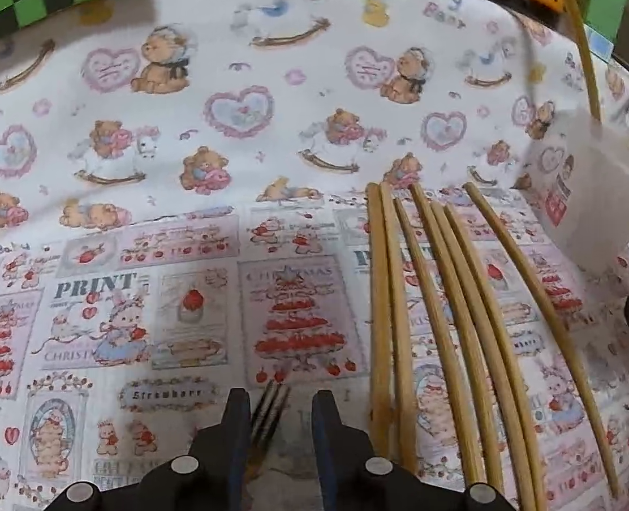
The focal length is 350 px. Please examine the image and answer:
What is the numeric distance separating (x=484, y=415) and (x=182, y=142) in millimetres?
206

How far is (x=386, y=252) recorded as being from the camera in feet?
0.65

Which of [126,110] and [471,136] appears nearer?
[126,110]

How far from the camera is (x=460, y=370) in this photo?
0.484 ft

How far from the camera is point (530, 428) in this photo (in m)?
0.12

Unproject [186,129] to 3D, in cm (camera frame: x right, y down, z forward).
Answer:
(-6.7, -7.1, 17.3)

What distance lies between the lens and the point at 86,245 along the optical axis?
18.8 centimetres

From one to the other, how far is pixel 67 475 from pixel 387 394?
0.15 m

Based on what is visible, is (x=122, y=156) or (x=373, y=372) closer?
(x=373, y=372)

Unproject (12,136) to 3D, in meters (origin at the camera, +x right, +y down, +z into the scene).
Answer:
(-0.158, -0.074, 0.128)

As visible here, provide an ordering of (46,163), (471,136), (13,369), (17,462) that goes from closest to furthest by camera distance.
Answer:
(17,462) → (13,369) → (46,163) → (471,136)

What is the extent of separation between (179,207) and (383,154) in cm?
13.6

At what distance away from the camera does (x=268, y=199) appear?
0.22 meters

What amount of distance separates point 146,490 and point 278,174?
0.614 feet

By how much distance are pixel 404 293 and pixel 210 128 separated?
0.446 ft

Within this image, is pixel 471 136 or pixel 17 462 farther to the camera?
pixel 471 136

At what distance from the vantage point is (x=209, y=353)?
14.6 cm

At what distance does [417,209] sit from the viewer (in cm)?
23.1

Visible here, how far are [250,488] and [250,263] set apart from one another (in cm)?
11.4

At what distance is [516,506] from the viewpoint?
10.2 cm

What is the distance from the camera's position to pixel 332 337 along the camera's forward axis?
0.517ft

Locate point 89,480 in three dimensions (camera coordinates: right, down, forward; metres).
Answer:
(-0.092, 0.090, 0.098)

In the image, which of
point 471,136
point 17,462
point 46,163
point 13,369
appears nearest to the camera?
point 17,462
